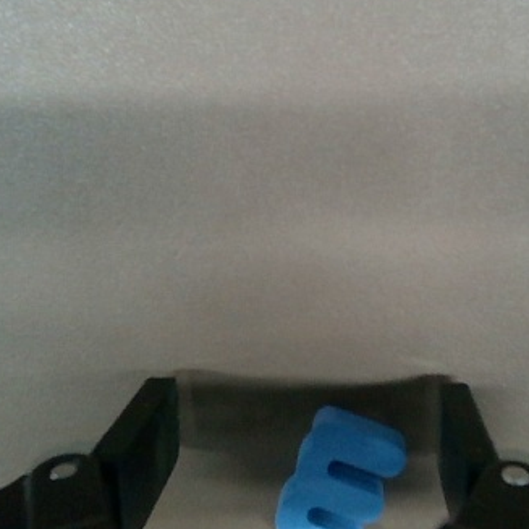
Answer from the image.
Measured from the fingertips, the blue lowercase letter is 1.9 cm away.
